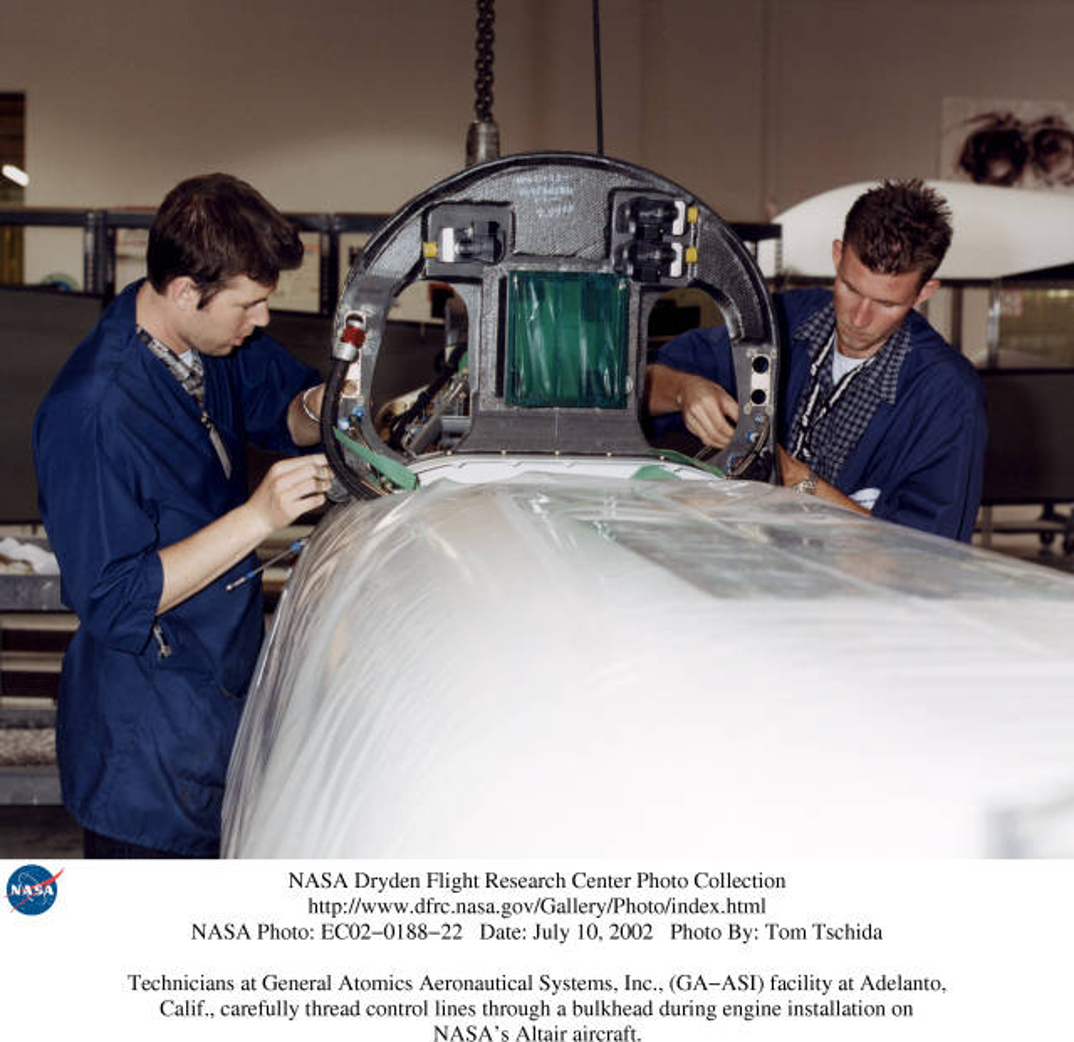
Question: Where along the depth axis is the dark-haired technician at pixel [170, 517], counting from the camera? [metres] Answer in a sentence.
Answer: It's 2.48 m away.

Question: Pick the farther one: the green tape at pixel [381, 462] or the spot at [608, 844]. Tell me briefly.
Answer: Looks like the green tape at pixel [381, 462].

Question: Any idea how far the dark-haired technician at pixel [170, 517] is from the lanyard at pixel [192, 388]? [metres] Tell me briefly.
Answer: About 0.19 m, straight-line.

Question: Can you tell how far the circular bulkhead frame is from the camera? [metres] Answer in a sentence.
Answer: It's about 2.53 m away.

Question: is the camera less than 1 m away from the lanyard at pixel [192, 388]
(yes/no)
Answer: no

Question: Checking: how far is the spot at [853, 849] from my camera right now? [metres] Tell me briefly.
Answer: Depth: 1.47 m.

